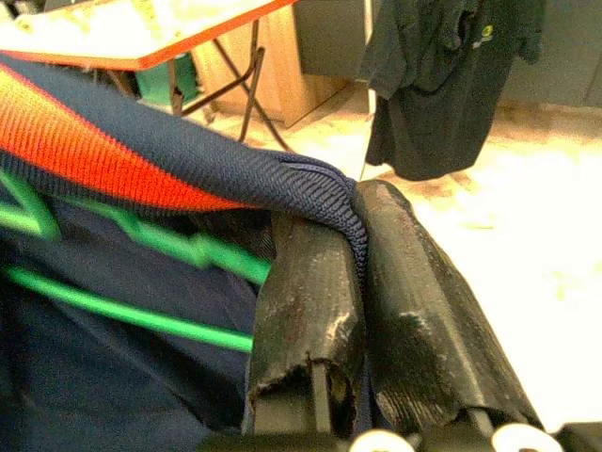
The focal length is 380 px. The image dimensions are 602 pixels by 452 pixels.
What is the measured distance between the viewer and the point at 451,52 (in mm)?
852

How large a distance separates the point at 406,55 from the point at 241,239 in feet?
2.843

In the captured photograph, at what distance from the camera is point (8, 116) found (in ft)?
0.213

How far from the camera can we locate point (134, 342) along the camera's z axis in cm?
13.2

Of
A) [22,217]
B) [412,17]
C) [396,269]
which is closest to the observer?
[396,269]

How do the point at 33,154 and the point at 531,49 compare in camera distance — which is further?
the point at 531,49

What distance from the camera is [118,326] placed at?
0.131 metres

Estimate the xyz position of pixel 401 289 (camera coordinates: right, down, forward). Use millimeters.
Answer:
(16, 11, 59)

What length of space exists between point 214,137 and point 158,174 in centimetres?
1.3

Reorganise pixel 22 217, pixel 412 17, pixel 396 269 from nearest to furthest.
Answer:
pixel 396 269 → pixel 22 217 → pixel 412 17

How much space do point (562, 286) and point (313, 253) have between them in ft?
3.470

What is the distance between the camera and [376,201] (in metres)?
0.076

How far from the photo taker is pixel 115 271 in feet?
0.380

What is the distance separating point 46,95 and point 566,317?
41.60 inches

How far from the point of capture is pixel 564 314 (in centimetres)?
86.6

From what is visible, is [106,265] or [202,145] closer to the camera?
[202,145]

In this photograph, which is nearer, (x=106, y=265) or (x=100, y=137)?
(x=100, y=137)

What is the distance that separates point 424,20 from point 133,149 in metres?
0.921

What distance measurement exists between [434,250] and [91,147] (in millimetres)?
62

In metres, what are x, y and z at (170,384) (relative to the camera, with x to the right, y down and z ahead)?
(-0.048, 0.060, 0.138)

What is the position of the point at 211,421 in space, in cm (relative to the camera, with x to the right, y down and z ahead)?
(-3.6, 8.0, 15.1)

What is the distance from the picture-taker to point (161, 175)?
0.219ft

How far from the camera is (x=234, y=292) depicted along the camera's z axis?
110 mm
